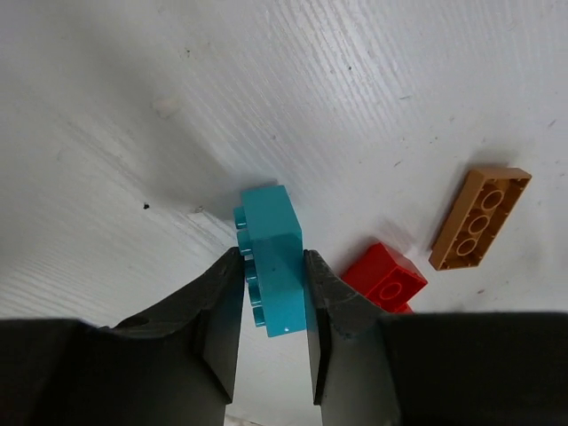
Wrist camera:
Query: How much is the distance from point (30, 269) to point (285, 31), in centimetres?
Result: Roughly 14.1 cm.
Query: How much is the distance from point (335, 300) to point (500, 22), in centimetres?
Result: Roughly 13.3 cm.
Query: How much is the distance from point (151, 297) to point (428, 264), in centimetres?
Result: Roughly 16.5 cm.
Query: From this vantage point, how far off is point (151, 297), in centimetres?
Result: Roughly 17.3 cm.
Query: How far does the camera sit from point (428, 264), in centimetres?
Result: Roughly 22.0 cm.
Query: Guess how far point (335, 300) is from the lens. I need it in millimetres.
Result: Roughly 88 mm.
